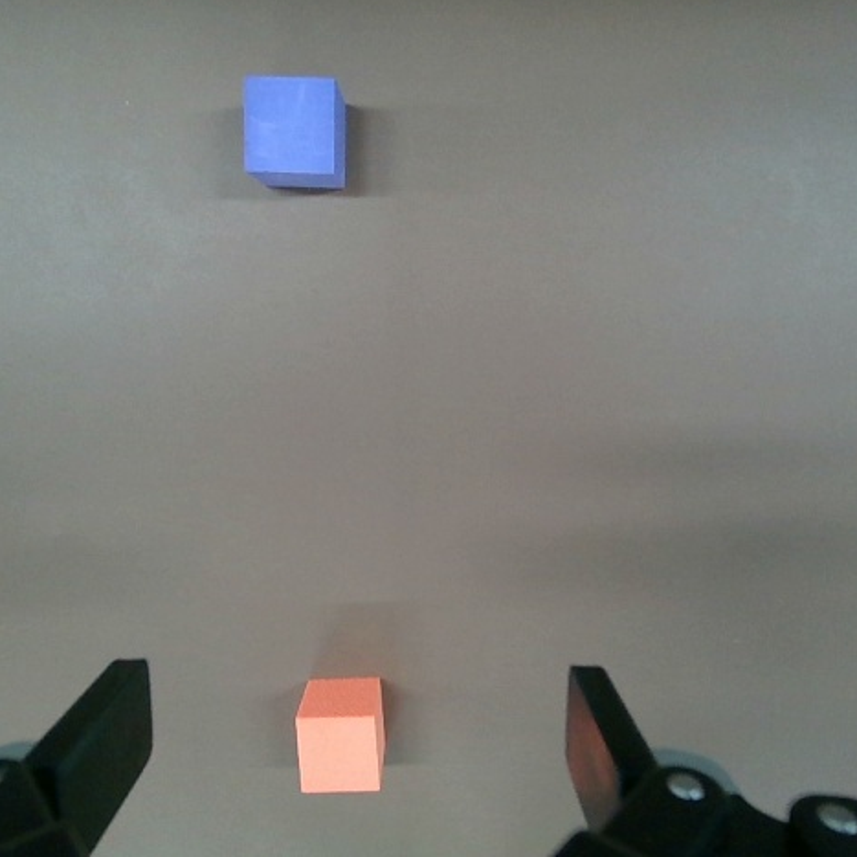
[INFO] horizontal and vertical end effector correction for the blue block (m): 0.062 left, 0.220 up
[INFO] the blue block depth from viewpoint (m): 0.454
